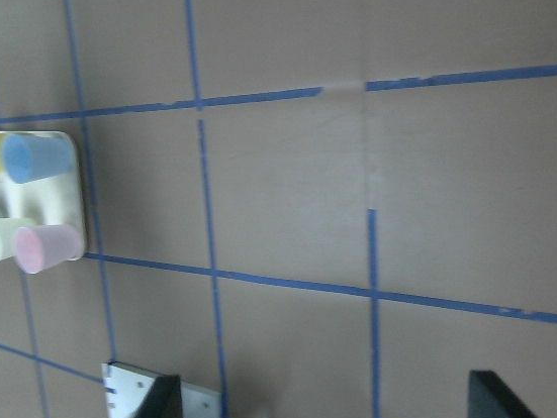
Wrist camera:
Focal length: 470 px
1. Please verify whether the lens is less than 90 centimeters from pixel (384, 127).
yes
